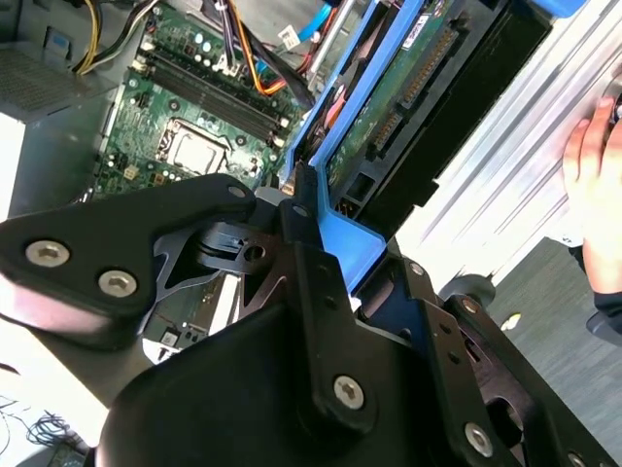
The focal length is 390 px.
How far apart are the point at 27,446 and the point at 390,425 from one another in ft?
8.056

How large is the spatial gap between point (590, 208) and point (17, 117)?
55.3 cm

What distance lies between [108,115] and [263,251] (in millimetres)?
376

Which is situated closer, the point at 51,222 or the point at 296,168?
the point at 51,222

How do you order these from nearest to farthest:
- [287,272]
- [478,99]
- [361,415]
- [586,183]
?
[361,415] < [287,272] < [478,99] < [586,183]

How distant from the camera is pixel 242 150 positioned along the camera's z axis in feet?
1.361

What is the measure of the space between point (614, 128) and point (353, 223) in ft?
1.304

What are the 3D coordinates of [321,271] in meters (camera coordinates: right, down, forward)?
(0.003, 0.009, 0.090)

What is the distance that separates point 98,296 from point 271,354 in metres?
0.032

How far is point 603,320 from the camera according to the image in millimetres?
687

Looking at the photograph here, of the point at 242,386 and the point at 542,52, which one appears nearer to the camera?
the point at 242,386

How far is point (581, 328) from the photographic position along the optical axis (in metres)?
1.678

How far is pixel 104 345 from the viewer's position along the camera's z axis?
65 millimetres

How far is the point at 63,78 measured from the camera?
0.343 meters

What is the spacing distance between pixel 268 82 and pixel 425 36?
0.259m

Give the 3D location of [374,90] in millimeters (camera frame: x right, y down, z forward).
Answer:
(24, -51, 141)

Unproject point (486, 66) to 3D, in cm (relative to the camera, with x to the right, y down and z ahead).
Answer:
(5.2, -4.8, 11.1)

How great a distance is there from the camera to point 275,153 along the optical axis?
0.414 metres

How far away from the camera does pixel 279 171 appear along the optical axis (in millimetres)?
426

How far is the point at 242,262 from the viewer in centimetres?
10.8

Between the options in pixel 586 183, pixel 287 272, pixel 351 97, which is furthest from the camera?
pixel 586 183

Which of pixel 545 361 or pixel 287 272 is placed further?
pixel 545 361

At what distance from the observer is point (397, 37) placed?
0.135 m
